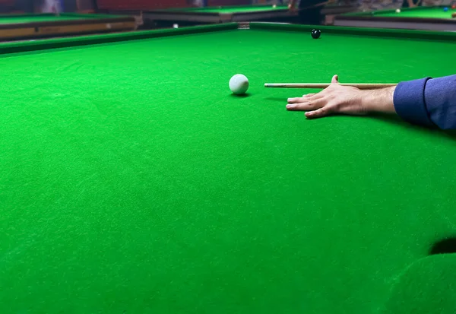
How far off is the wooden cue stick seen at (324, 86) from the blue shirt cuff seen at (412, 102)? 0.32 m.
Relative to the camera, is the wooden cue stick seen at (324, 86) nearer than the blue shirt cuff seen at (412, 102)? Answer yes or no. No.
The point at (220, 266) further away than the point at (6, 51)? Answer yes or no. No.
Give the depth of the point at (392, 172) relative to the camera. 1.30 m.
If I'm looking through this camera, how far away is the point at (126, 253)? 1.09 m.
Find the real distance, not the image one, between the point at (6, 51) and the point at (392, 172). 1.84 m.
